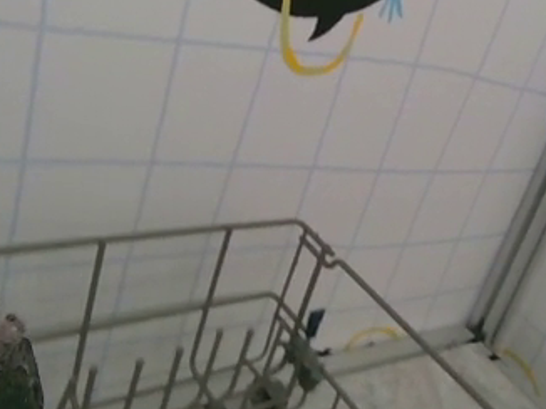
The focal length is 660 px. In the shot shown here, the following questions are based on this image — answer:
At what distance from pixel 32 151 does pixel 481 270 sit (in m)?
0.508

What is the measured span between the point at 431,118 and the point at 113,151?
275mm

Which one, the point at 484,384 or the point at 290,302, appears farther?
the point at 484,384

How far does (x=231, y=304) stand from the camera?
551mm

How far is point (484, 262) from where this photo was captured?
724mm

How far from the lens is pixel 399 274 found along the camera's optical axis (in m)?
0.657

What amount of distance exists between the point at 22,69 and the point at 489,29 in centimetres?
37.0

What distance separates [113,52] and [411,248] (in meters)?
0.364

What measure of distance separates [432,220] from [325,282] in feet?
0.411

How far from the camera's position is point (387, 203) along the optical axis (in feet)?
1.944

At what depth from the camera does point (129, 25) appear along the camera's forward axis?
1.295 ft

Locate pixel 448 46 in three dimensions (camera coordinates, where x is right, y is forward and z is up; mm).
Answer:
(146, 526, 131)

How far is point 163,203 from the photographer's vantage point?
0.474 metres

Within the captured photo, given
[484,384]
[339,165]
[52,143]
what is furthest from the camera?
[484,384]

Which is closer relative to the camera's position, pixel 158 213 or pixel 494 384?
pixel 158 213

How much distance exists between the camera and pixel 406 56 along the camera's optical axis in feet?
1.675

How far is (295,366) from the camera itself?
1.607 ft

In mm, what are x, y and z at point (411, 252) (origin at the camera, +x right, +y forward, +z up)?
(138, 648, -47)

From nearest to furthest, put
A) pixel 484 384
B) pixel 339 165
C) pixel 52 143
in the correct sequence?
pixel 52 143, pixel 339 165, pixel 484 384

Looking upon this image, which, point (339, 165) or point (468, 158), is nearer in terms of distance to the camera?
point (339, 165)

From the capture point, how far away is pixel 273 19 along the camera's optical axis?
438 millimetres

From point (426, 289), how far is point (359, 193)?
0.184m

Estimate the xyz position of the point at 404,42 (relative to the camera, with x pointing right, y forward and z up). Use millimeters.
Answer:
(104, 502, 127)
